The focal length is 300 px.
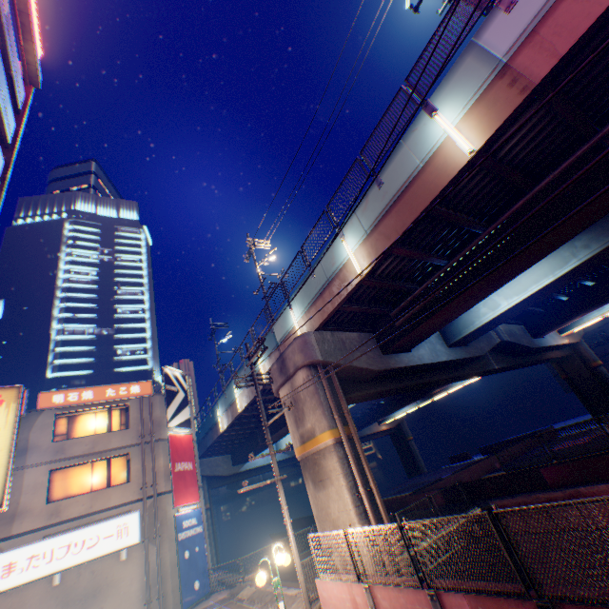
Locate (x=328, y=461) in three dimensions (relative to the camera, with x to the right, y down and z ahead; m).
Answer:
(0.94, 6.13, 11.84)

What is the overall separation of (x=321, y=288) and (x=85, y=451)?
16397 millimetres

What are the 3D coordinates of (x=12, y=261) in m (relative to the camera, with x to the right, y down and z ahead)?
(-46.54, -6.91, 48.59)

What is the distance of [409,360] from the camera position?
15750mm

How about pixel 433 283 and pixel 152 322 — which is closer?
pixel 433 283

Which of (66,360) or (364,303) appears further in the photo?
(66,360)

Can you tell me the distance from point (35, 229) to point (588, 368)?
80261 millimetres

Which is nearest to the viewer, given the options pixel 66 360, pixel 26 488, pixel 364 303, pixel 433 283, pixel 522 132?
pixel 522 132

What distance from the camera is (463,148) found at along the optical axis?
809cm

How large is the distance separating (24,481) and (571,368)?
140 ft

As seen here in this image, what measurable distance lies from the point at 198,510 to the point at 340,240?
63.4 feet

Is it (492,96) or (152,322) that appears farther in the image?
(152,322)

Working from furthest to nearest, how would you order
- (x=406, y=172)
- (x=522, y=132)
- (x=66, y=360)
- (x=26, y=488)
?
1. (x=66, y=360)
2. (x=26, y=488)
3. (x=406, y=172)
4. (x=522, y=132)

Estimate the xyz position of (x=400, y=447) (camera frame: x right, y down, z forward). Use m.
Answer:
(14.71, 22.03, 46.84)

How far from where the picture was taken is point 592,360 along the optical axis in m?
28.6

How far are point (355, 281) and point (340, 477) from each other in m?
7.36

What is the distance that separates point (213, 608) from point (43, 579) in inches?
312

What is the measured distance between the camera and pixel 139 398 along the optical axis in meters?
20.1

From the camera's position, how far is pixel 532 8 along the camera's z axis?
6820mm

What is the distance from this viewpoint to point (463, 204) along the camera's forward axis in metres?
9.80

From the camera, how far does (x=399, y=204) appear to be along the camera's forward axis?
32.7 ft

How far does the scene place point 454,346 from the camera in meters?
18.6

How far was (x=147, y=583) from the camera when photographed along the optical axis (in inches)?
596
